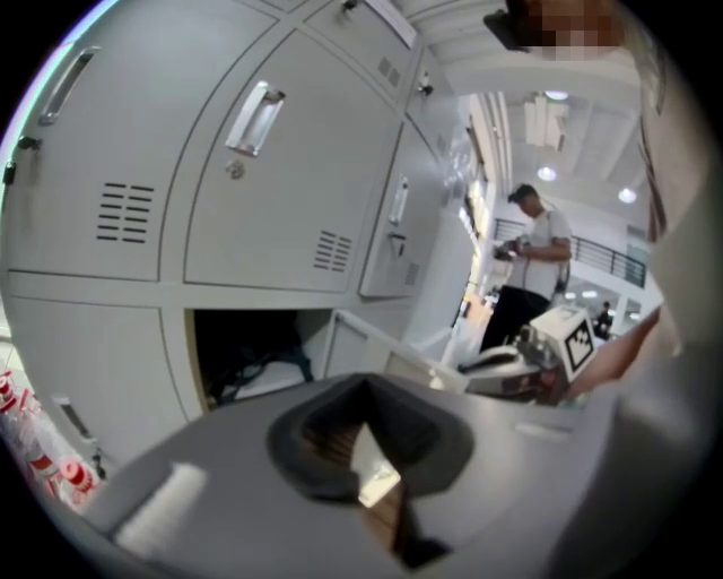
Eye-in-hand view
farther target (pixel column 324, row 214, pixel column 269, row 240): Pixel column 324, row 214
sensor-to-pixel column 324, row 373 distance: 36 cm
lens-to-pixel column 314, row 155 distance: 21 cm
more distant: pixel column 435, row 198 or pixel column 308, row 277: Pixel column 435, row 198
